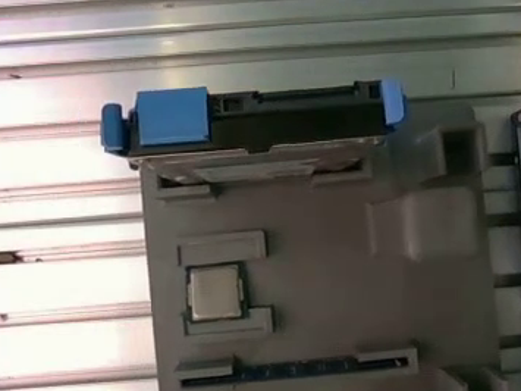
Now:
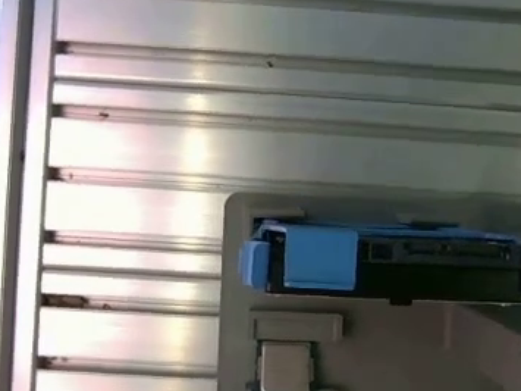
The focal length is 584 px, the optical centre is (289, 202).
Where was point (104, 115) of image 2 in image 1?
[15, 76]
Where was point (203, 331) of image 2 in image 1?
[133, 270]
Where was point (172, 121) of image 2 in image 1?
[81, 71]
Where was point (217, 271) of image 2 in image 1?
[139, 209]
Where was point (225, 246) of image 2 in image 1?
[143, 181]
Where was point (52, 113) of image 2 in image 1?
out of view
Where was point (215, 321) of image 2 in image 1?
[143, 258]
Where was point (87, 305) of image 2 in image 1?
[19, 260]
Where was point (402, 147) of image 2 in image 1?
[305, 66]
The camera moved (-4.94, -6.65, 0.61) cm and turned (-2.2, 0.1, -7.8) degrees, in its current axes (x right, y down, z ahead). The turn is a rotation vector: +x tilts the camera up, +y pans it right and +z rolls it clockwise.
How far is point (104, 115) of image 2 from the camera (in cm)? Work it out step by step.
In image 1: (15, 76)
Lens distortion: small
With the camera's turn undone = (15, 76) rotated by (2.2, -0.1, 7.8) degrees = (32, 16)
Parallax in y = 16 - 115 = -99 px
Pixels from centre = 16 - 202 = -186 px
Depth = (focal length · move down - pixels from centre · move ahead) / parallax = (584 · (-6.65) - (-186) · 0.61) / (-99) = (-3883.6 - (-113.46)) / (-99) = -3770.14 / (-99) = 38.1 cm
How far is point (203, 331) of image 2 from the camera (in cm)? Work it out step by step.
In image 1: (133, 270)
Lens distortion: small
With the camera's turn undone = (133, 270) rotated by (2.2, -0.1, 7.8) degrees = (126, 226)
Parallax in y = 226 - 331 = -105 px
Pixels from centre = 226 - 202 = 24 px
Depth = (focal length · move down - pixels from centre · move ahead) / parallax = (584 · (-6.65) - 24 · 0.61) / (-105) = (-3883.6 - 14.64) / (-105) = -3898.24 / (-105) = 37.1 cm
